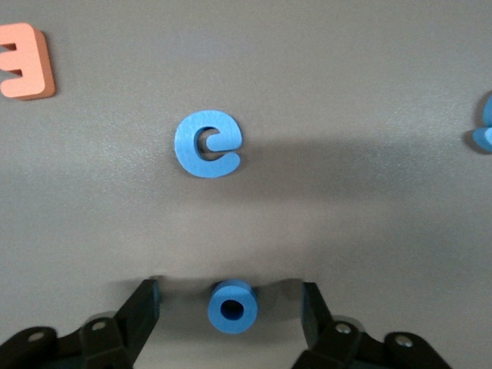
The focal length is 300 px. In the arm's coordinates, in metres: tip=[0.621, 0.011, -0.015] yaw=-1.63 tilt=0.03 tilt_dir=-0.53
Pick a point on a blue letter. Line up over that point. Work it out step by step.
Blue letter: at (227, 140)
Going straight down, the gripper lands at: (229, 300)
Gap right in the picture: about 0.002 m
Gap up in the picture: about 0.085 m
Picture right, in the arm's axes = (cos(yaw), sin(yaw)) = (cos(-1.63), sin(-1.63)) = (-0.059, -0.998)
Picture up, in the arm's axes = (-sin(yaw), cos(yaw)) = (0.998, -0.059)
Move = gap right * picture right + gap up * picture up = 0.002 * (-0.059, -0.998) + 0.085 * (0.998, -0.059) = (0.085, -0.007) m
New position = tip + move = (0.621, 0.011) + (0.085, -0.007) = (0.706, 0.004) m
Length of the move = sqrt(0.085^2 + (-0.007)^2) = 0.085 m
Lined up already (within 0.02 m)? 0.085 >= 0.02, so no
